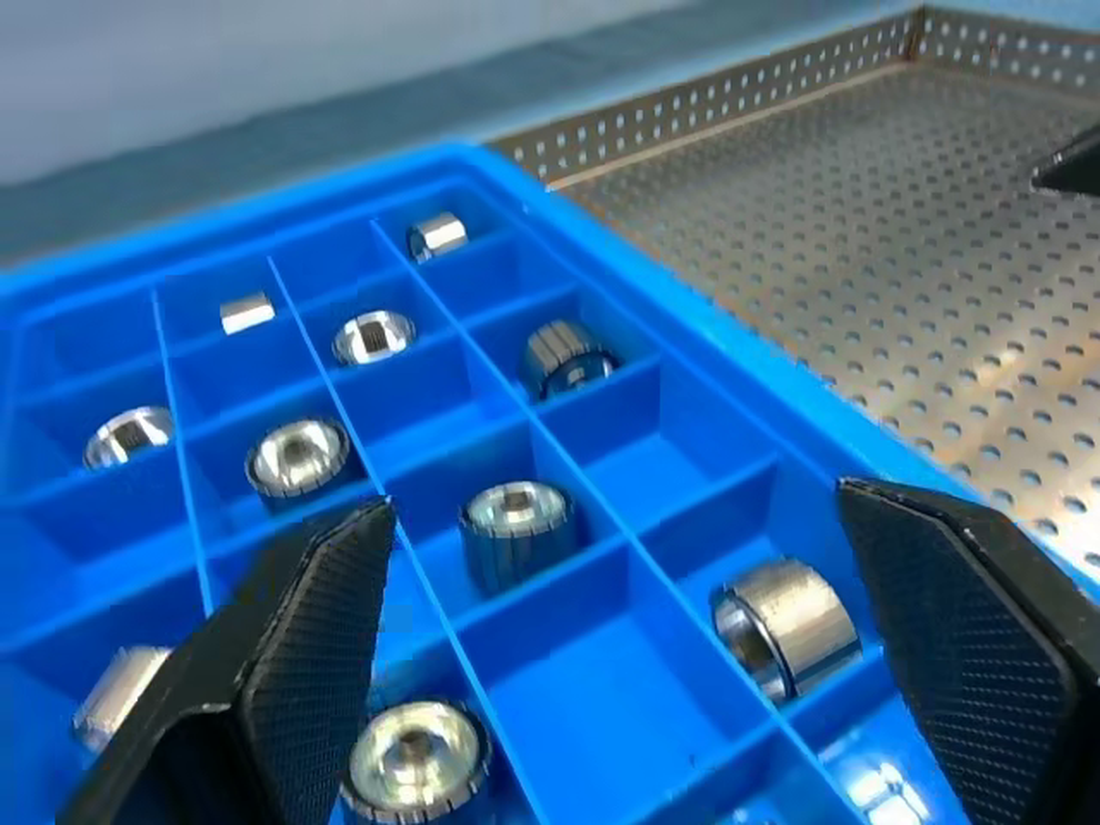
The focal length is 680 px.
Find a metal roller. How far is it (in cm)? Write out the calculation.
Location: (518, 528)
Edges: (466, 554), (570, 502)
Size in pixels = sqrt((570 - 466)**2 + (554 - 502)**2) = 116 px
Actual size ~ 3.3 cm
Distance from the camera = focal length * actual size / size in pixels = 680 * 3.3 / 116 = 19.3 cm
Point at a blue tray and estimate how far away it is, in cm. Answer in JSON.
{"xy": [700, 459], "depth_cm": 22.5}
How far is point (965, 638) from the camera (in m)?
0.07
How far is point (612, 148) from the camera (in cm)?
45.2
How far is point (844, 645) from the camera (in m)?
0.15
